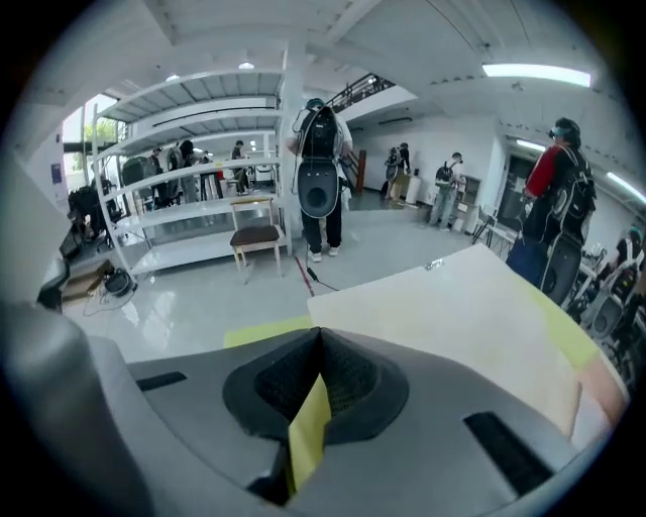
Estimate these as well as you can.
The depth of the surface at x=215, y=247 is 1.47m.
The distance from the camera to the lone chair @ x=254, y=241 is 1.11m.
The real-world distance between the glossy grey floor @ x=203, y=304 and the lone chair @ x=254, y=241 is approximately 0.68m.
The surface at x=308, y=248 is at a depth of 1.83m.
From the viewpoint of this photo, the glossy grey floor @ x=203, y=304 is 1.01m away.
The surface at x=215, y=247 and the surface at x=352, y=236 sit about 1.76m from each other.
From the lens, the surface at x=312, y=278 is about 1.38m away.
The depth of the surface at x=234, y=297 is 1.12m.
